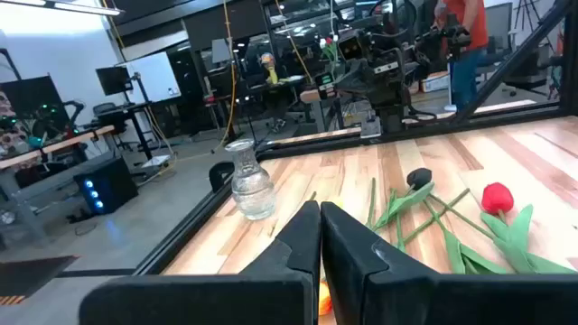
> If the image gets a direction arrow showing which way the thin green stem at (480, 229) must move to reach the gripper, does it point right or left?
left
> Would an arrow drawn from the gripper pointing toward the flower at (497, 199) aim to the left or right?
right
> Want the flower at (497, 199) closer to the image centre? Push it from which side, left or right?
right
